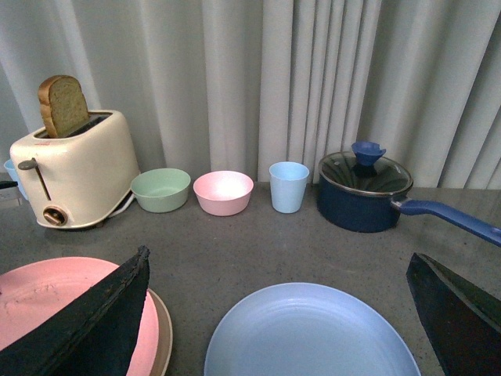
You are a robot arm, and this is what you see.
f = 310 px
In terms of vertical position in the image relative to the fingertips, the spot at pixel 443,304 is further down.
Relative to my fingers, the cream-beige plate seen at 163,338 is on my left.
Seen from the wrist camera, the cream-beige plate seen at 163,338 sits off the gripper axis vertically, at 24.5 cm down.
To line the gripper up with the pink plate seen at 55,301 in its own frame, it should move 26.0 cm left and 25.3 cm down.
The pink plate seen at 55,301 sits 41.3 cm from the gripper's fingertips.
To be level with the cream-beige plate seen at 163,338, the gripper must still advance 14.2 cm.
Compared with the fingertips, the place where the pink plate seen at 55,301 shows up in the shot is lower.
